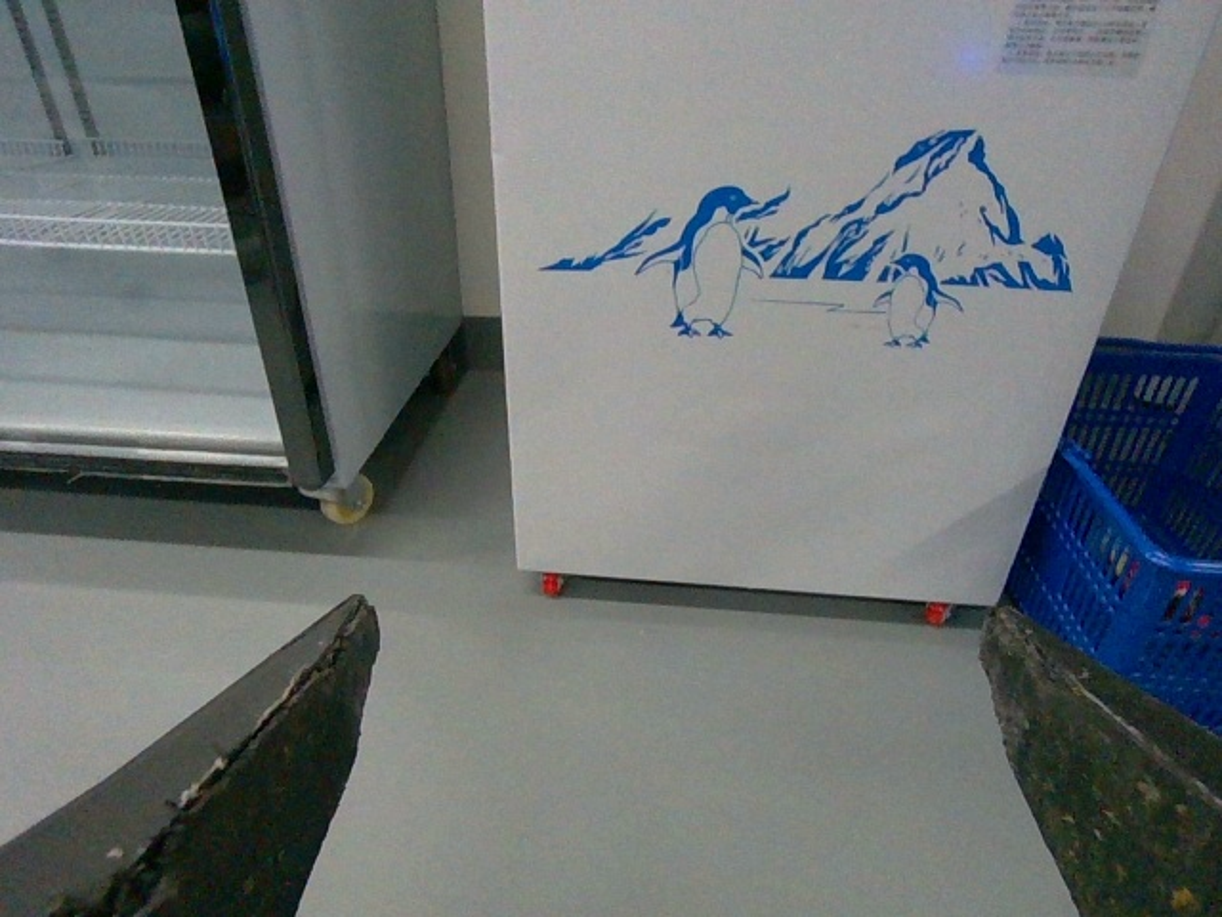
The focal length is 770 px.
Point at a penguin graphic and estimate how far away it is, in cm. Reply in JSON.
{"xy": [711, 256], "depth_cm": 64.0}
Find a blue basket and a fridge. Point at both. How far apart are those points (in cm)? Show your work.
Blue basket: at (1117, 568), depth ≈ 67.2 cm
Fridge: at (816, 239), depth ≈ 62.1 cm
Difference across the image ≈ 39.5 cm
Depth difference = 67.2 - 62.1 = 5.1 cm
Distance = √(difference across the image² + depth difference²) = √(39.5² + 5.1²) = 39.8 cm
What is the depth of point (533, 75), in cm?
58.9
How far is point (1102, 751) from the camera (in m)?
0.078
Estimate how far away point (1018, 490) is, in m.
0.725
